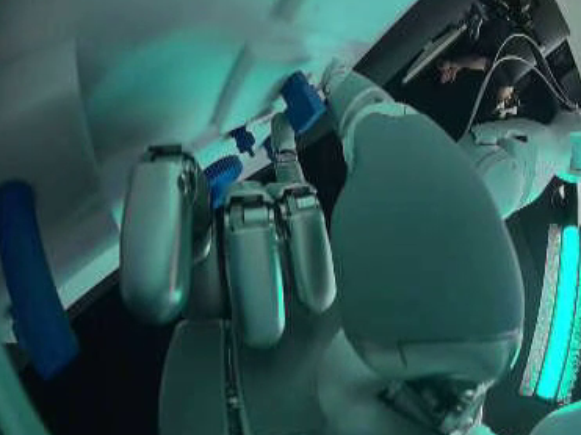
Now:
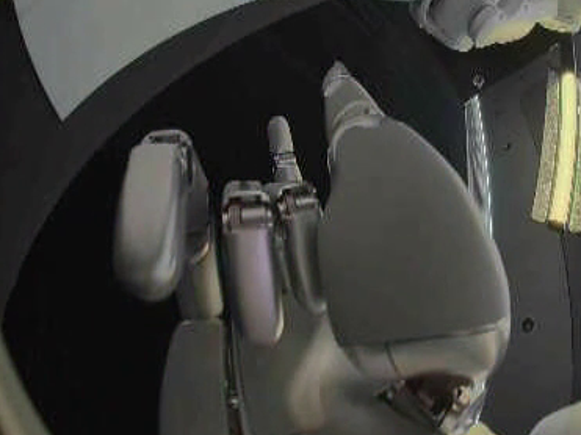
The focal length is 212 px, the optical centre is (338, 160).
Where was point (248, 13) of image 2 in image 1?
hidden
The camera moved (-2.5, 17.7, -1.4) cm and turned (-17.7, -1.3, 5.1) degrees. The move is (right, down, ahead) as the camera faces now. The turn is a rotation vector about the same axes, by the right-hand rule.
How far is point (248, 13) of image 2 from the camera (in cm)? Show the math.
Match in image 1: hidden, so can't triangulate
Depth ≈ 32.8 cm
